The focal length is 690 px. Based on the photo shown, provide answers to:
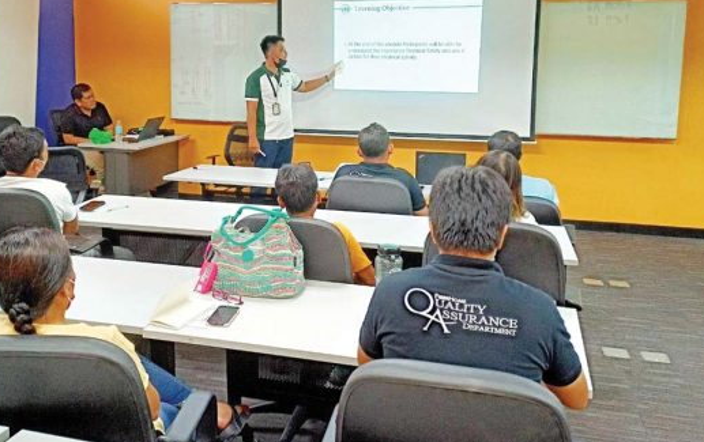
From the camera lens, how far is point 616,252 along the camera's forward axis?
5811 mm

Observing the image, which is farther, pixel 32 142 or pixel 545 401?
pixel 32 142

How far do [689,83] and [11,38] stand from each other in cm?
618

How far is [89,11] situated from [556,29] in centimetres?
478

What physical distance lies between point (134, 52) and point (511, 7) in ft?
12.8

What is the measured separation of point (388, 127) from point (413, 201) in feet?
9.77

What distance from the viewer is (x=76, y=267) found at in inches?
107

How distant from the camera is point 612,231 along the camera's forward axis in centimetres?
649

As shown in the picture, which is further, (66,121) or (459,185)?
(66,121)

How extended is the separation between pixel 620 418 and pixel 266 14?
16.9ft

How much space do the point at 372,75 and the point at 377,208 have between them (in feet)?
10.3

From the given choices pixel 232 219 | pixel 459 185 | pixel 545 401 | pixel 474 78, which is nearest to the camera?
pixel 545 401

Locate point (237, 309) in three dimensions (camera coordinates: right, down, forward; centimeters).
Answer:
(-38, 29, 229)

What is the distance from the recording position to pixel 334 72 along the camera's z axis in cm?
671

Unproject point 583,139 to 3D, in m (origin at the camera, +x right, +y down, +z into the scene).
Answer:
(2.10, -0.75, 6.39)

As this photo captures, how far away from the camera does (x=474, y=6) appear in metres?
6.25

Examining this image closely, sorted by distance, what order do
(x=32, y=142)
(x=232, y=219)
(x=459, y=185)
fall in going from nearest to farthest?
1. (x=459, y=185)
2. (x=232, y=219)
3. (x=32, y=142)

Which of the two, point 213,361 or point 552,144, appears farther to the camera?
point 552,144

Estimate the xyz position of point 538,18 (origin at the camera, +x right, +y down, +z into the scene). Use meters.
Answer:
(1.64, -1.79, 6.15)

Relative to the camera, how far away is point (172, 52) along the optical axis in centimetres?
717

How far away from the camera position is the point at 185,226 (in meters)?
3.40

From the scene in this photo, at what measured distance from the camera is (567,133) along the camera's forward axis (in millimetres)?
6378

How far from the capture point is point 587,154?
6422mm
